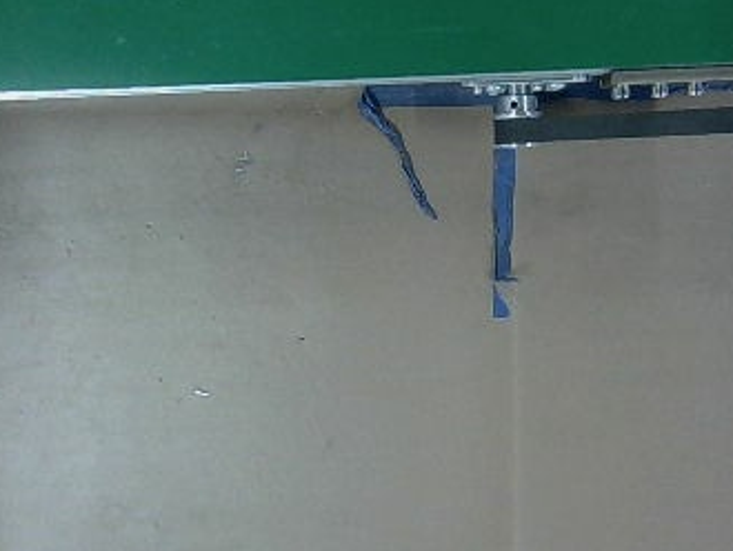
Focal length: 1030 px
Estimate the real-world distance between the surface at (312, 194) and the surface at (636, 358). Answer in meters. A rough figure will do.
About 0.17 m, straight-line.
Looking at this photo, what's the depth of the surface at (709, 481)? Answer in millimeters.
Around 476 mm.
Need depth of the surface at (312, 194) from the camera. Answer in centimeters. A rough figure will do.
It's about 47 cm away.
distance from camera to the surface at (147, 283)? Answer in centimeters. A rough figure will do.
The depth is 48 cm.
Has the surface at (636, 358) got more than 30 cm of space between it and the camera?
yes
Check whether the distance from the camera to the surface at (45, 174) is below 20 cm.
no
